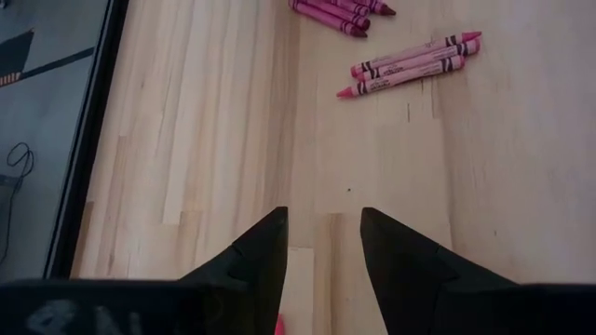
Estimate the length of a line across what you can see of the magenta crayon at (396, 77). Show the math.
Actual size: about 9.2 cm
Edge pixels: (336, 94), (464, 60)
Apparent size = sqrt((464 - 336)^2 + (94 - 60)^2) = 132 px
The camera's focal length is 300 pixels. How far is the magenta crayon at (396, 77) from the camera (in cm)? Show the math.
Depth = focal length * actual size / apparent size = 300 * 9.2 / 132 = 20.9 cm
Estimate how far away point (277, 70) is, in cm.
28.1
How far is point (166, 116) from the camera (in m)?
0.331
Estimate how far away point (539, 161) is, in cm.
17.8
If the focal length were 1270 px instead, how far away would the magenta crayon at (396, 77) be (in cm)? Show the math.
Depth = focal length * actual size / apparent size = 1270 * 9.2 / 132 = 88.5 cm
